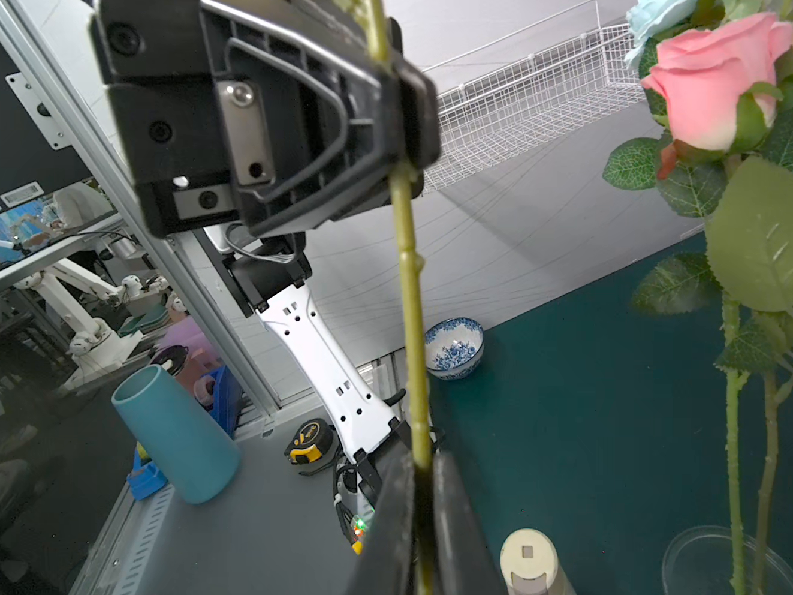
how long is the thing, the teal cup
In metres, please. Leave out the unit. 0.221
